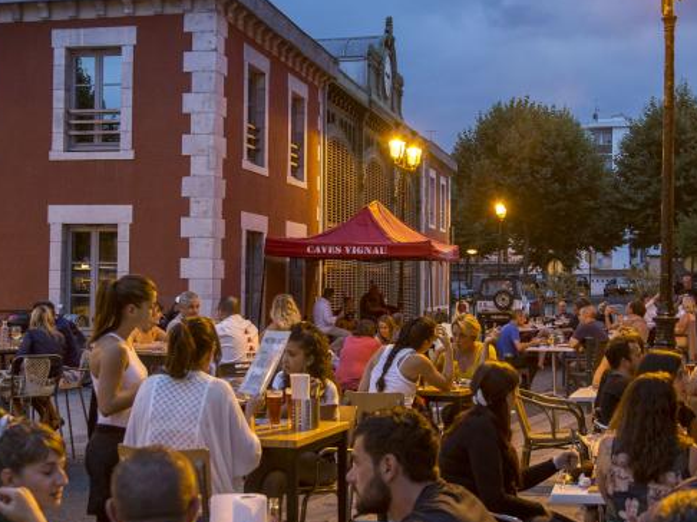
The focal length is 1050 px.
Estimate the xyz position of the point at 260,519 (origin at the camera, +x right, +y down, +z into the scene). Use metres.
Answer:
(-0.31, 0.92, 3.76)

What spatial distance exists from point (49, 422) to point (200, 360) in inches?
254

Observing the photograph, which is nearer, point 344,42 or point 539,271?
point 344,42

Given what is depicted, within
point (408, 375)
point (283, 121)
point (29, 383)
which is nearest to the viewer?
point (408, 375)

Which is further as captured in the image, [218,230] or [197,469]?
[218,230]

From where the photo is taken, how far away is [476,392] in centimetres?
562

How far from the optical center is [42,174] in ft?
56.3

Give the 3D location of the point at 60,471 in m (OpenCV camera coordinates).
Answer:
(-0.99, 0.72, 3.64)

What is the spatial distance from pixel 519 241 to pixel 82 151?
114ft

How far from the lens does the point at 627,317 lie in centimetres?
1571

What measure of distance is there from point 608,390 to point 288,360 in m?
2.35

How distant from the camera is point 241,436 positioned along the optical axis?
516cm

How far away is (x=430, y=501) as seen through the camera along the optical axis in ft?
10.7

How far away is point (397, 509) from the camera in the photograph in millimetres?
3362

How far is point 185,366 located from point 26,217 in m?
12.9

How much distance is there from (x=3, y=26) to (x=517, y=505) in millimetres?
14407

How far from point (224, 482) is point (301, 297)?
16781 mm

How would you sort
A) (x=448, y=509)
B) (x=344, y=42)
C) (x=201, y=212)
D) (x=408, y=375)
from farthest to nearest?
(x=344, y=42), (x=201, y=212), (x=408, y=375), (x=448, y=509)

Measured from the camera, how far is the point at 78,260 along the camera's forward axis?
56.6 feet

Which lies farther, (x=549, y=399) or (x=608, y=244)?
(x=608, y=244)

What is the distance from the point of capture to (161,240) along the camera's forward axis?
54.9 feet

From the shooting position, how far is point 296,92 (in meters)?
21.1

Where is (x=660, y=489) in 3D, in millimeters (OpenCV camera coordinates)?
(1406, 1031, 4760)
